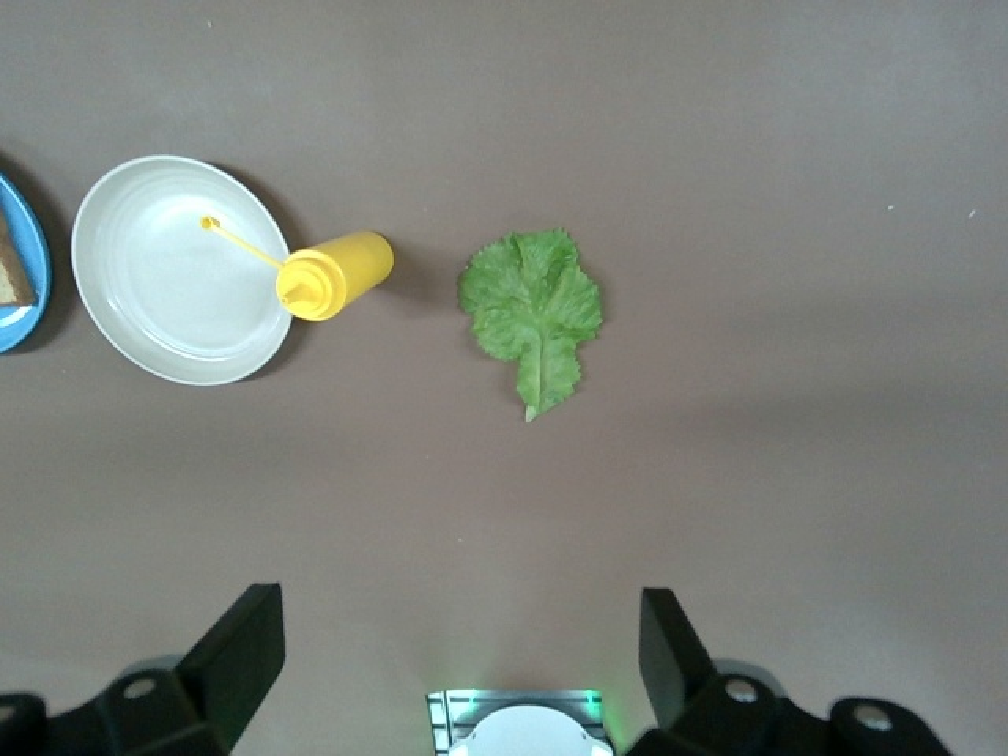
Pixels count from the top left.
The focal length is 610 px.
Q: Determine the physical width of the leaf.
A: approx. 10.9 cm
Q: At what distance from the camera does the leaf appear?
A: approx. 52.2 cm
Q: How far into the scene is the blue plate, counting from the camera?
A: approx. 55.5 cm
